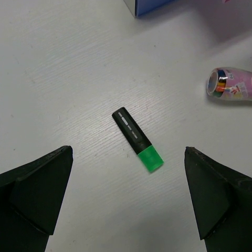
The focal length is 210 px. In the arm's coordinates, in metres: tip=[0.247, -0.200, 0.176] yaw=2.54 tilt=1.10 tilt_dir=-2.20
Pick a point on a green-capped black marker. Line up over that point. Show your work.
Green-capped black marker: pixel (137, 139)
Spot straight below the gripper: (125, 162)
Error right in the image ≈ 0.018 m
Error up in the image ≈ 0.033 m
Image right, in the arm's axes = (cos(yaw), sin(yaw)) = (cos(2.54), sin(2.54)) = (-0.824, 0.566)
Image up, in the arm's axes = (-sin(yaw), cos(yaw)) = (-0.566, -0.824)
Move = error right · image right + error up · image up = 0.018 · (-0.824, 0.566) + 0.033 · (-0.566, -0.824) = (-0.034, -0.017) m
Goal = tip + move = (0.247, -0.200) + (-0.034, -0.017) = (0.213, -0.217) m
Length of the move = √((-0.034)² + (-0.017)²) = 0.038 m
Already lined up (within 0.02 m)? 0.038 ≥ 0.02, so no
